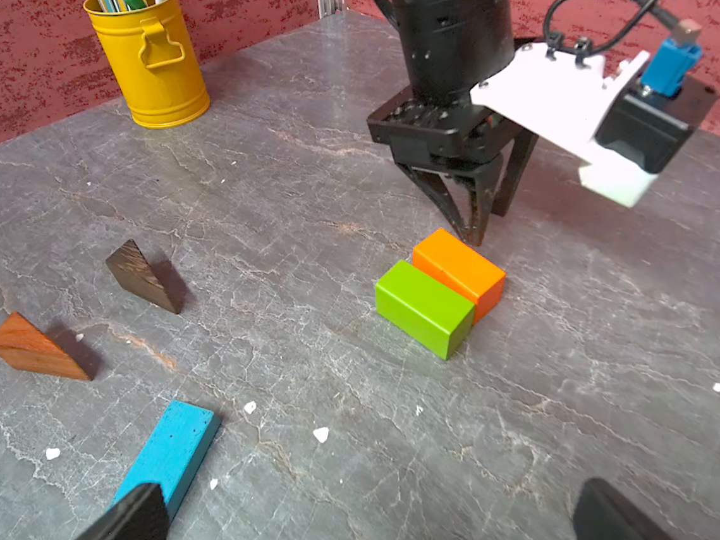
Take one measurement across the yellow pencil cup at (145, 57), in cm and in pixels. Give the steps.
Actual size: about 8.7 cm
Edges: (111, 68), (191, 43)
Apparent size = sqrt((191 - 111)^2 + (68 - 43)^2) = 84 px
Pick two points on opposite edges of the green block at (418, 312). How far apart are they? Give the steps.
Actual size: about 3.8 cm
Edges: (405, 331), (440, 282)
Apparent size = sqrt((440 - 405)^2 + (331 - 282)^2) = 60 px
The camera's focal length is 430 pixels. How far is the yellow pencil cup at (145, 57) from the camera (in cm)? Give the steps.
Distance = focal length * actual size / apparent size = 430 * 8.7 / 84 = 44.5 cm
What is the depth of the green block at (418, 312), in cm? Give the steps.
Distance = focal length * actual size / apparent size = 430 * 3.8 / 60 = 27.2 cm
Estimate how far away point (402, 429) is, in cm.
25.1
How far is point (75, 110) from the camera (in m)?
0.599
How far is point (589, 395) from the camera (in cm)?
25.8
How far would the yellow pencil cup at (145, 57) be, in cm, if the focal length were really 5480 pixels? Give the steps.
Distance = focal length * actual size / apparent size = 5480 * 8.7 / 84 = 567.6 cm
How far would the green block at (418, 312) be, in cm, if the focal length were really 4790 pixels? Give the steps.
Distance = focal length * actual size / apparent size = 4790 * 3.8 / 60 = 303.4 cm
